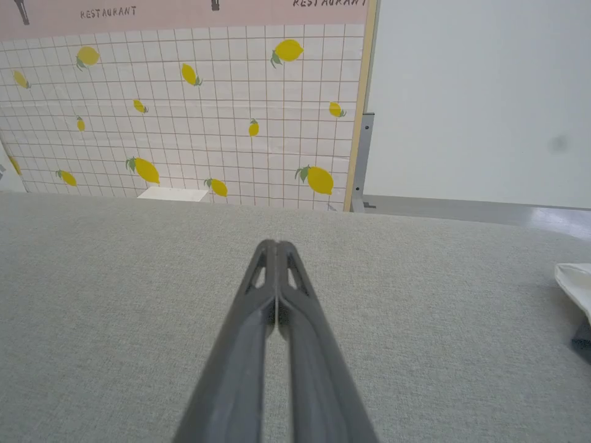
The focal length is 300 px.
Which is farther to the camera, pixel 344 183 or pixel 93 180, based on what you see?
pixel 93 180

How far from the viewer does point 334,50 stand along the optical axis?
76.9cm

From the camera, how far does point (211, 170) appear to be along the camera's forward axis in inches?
38.32

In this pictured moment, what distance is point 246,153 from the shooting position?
931 mm

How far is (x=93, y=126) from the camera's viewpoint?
937 mm

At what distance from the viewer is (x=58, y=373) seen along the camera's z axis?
0.693 feet

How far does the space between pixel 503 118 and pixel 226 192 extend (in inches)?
34.21

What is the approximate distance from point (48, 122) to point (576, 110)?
1.64 meters

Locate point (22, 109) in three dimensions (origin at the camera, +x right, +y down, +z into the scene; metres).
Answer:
(-0.934, -0.387, 0.929)

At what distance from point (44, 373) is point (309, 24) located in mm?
838

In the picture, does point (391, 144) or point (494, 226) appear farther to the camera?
point (391, 144)

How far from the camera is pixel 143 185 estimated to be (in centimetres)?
103.5

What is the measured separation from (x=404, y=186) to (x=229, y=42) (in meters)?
0.72

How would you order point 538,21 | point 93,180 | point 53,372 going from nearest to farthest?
point 53,372, point 538,21, point 93,180

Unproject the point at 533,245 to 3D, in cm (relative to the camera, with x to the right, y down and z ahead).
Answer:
(29.4, 2.9, 40.0)

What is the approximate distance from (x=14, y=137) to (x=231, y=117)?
2.775 ft

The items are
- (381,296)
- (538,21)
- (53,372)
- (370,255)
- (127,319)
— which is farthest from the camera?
(538,21)

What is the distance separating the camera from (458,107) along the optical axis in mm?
939

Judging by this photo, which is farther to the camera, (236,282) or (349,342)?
(236,282)

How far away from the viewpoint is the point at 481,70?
88.3 cm

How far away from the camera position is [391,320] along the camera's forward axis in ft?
0.89

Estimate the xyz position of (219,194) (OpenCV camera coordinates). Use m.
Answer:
(-0.257, -0.092, 1.013)

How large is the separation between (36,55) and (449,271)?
1.22 meters
